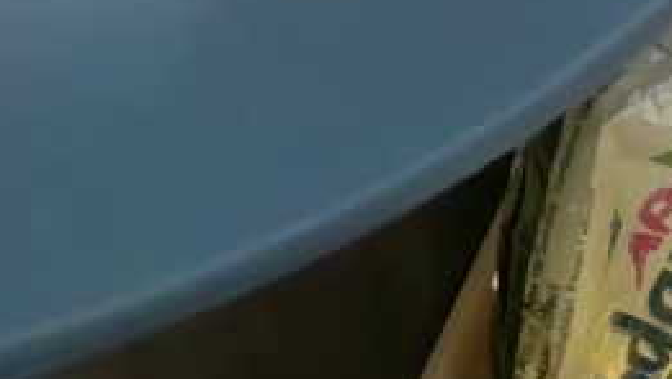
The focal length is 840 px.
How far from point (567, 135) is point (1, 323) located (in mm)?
56

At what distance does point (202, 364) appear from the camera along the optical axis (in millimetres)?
95

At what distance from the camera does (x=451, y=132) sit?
0.051 meters

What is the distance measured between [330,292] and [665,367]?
0.044 m

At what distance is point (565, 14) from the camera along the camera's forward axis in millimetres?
56

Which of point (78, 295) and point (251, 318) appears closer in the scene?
point (78, 295)

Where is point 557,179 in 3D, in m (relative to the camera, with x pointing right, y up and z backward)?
(0.023, 0.001, -0.083)

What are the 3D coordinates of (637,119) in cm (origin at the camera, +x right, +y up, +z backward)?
(3.0, 0.7, -8.1)

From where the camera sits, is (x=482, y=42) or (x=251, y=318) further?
(x=251, y=318)

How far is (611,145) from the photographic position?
0.268 ft

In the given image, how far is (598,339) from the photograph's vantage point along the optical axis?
86mm

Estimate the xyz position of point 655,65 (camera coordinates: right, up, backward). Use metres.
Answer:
(0.033, 0.013, -0.082)

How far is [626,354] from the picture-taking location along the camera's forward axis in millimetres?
93

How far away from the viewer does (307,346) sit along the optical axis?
9.7 centimetres

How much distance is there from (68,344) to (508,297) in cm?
5.1

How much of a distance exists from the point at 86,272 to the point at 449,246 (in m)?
0.058

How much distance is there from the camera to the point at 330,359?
0.098 m

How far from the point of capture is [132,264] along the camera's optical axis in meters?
0.049

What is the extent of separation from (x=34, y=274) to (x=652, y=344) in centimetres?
7.3

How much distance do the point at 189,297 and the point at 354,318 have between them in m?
0.053

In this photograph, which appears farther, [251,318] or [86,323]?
[251,318]
